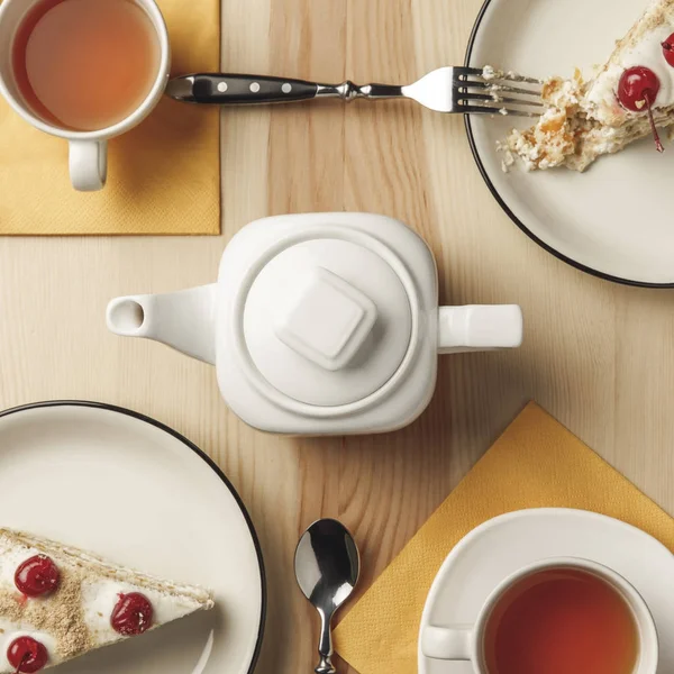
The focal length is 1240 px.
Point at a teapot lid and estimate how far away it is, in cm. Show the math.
Position in the image: (327, 321)
Opposite edges: (322, 404), (334, 231)
Size in pixels = √((334 - 322)² + (404 - 231)²) = 173 px
Real size ≈ 8.0 cm
Depth = focal length · real size / size in pixels = 1240 · 8.0 / 173 = 57.3 cm
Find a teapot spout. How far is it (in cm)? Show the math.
Position in the image: (170, 319)
Opposite edges: (107, 311), (215, 326)
Size in pixels = √((215 - 107)² + (326 - 311)²) = 109 px
Real size ≈ 5.1 cm
Depth = focal length · real size / size in pixels = 1240 · 5.1 / 109 = 58.0 cm
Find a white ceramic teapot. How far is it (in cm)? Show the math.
Position in the image: (319, 325)
Opposite edges: (107, 318), (521, 328)
Size in pixels = √((521 - 107)² + (328 - 318)²) = 414 px
Real size ≈ 19.2 cm
Depth = focal length · real size / size in pixels = 1240 · 19.2 / 414 = 57.5 cm
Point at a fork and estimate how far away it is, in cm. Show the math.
Position in the image: (426, 90)
Opposite edges: (166, 87), (540, 93)
Size in pixels = √((540 - 166)² + (93 - 87)²) = 374 px
Real size ≈ 20.3 cm
Depth = focal length · real size / size in pixels = 1240 · 20.3 / 374 = 67.3 cm
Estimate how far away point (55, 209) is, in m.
0.687
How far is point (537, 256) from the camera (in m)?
0.687
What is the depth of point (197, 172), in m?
0.687
